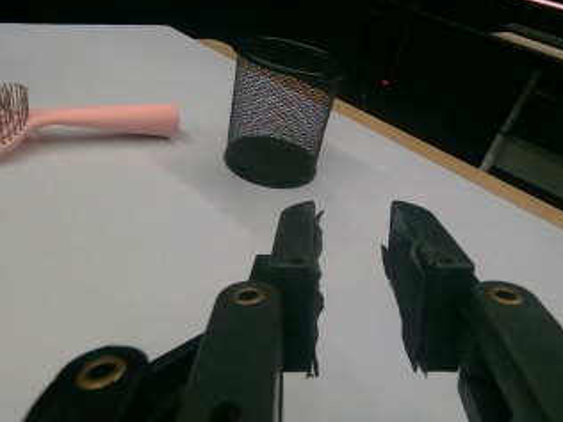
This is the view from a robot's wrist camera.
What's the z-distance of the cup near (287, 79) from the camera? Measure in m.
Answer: 0.270 m, roughly.
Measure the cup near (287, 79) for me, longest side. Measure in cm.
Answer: About 12.7 cm.
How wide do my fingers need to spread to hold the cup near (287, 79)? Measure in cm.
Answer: 7.3 cm or so.
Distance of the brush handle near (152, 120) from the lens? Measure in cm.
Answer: Its depth is about 32.4 cm.
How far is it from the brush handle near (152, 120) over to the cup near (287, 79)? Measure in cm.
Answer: 13.1 cm
